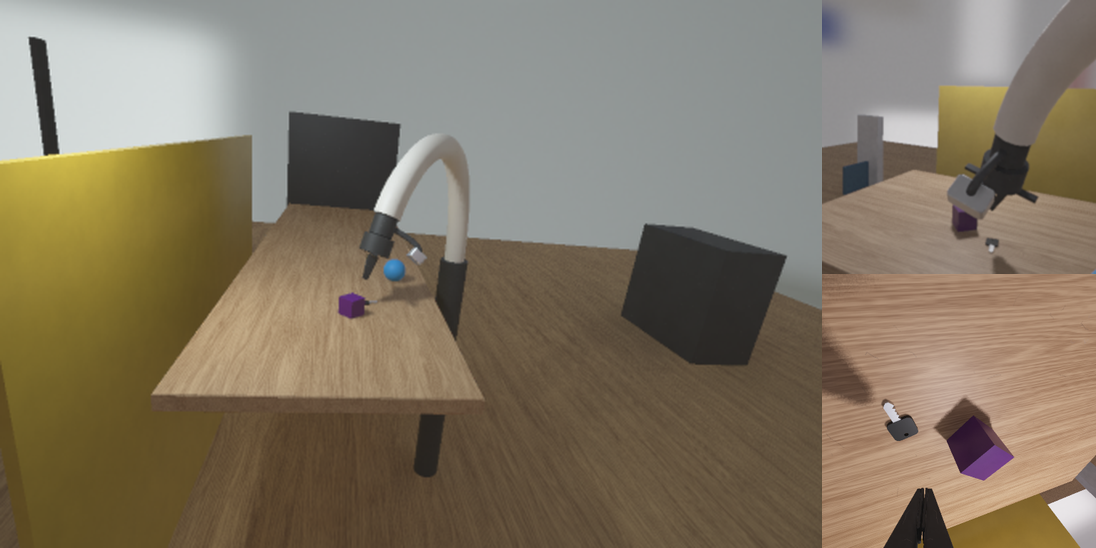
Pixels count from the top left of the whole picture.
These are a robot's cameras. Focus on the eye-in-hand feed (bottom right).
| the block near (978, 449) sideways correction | right by 4.4cm |
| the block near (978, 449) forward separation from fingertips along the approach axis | 4.2cm |
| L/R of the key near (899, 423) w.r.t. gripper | left |
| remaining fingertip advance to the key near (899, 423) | 4.8cm |
